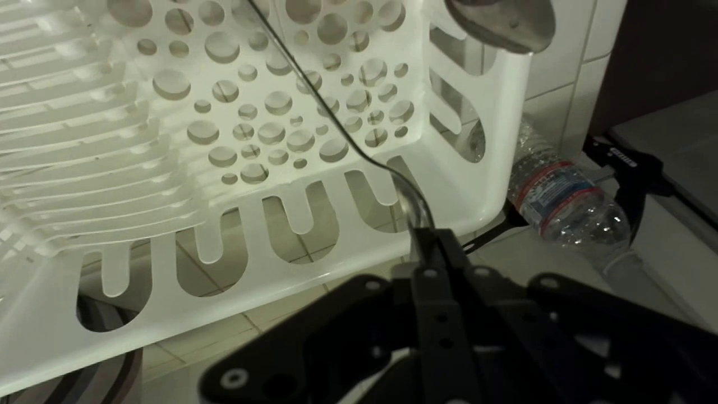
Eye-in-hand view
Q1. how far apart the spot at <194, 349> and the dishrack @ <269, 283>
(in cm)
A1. 32.0 cm

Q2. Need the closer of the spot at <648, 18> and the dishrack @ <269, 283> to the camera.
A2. The dishrack @ <269, 283>

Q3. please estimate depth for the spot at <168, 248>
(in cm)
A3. 35.8 cm

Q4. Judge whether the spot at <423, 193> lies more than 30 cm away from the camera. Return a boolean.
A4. True

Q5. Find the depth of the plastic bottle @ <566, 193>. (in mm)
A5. 345 mm

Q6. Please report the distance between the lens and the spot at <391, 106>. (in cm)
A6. 36.8 cm

